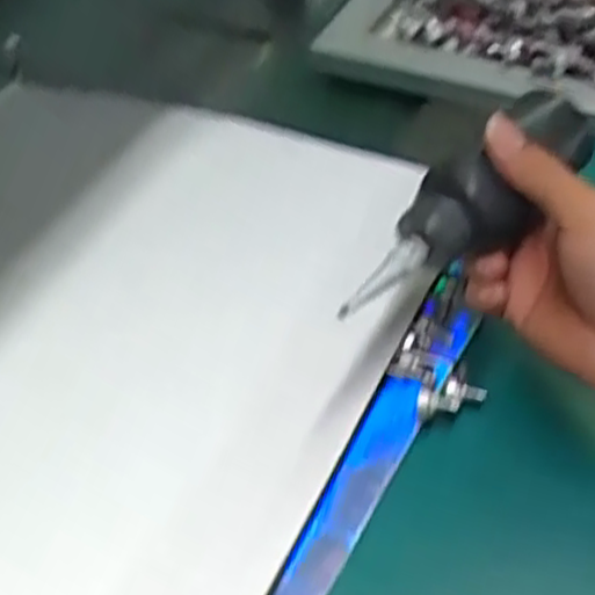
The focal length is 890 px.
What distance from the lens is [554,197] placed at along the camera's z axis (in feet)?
1.20

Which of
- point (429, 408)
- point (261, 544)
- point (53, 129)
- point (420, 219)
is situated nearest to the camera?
point (420, 219)

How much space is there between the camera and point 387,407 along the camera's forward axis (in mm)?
426

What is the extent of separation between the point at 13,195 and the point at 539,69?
34.1 cm

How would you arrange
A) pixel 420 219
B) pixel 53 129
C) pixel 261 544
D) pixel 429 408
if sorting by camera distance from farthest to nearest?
pixel 53 129, pixel 261 544, pixel 429 408, pixel 420 219

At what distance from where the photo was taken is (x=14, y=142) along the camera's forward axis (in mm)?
553

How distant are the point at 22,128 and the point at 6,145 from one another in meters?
0.02

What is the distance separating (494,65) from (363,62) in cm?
9.0

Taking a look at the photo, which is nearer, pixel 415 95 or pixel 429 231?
pixel 429 231

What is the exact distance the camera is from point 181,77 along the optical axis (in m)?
0.78

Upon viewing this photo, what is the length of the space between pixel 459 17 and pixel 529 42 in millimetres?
69

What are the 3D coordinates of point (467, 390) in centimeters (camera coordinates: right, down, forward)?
(8.2, 4.5, 42.4)

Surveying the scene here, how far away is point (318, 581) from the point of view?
1.242 ft

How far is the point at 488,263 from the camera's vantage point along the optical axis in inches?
15.41

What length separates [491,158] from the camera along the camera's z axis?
0.37 m

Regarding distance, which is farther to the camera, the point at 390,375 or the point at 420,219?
the point at 390,375

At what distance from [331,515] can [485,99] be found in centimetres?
32.6

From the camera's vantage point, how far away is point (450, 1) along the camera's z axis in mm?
627

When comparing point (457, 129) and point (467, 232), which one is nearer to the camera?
point (467, 232)

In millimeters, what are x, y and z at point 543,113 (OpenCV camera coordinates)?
(111, -83, 395)

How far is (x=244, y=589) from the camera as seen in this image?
0.45 meters

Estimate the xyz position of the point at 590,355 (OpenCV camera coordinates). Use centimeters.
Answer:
(12.4, 2.5, 37.0)

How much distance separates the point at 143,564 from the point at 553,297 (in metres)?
0.25
